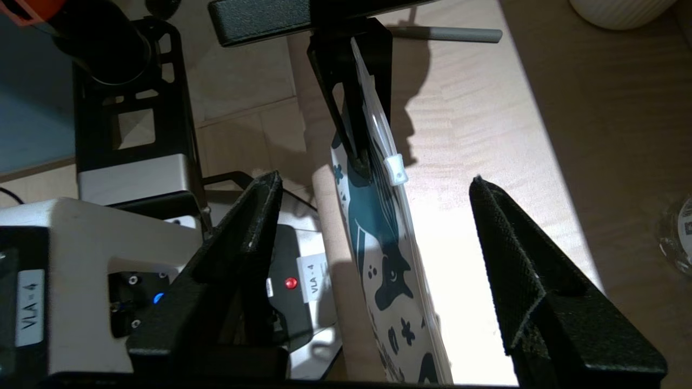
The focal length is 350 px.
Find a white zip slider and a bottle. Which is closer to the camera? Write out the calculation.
White zip slider: at (394, 169), depth ≈ 14.3 cm
Bottle: at (675, 232), depth ≈ 25.9 cm
Depths: 14.3 < 25.9
Closer: white zip slider
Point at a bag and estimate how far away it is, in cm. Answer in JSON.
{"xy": [389, 254], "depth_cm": 17.0}
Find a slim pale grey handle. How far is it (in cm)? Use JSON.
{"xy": [448, 34], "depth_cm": 32.9}
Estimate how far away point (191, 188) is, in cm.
45.4
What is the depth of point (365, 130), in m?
0.175
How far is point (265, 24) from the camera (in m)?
0.133
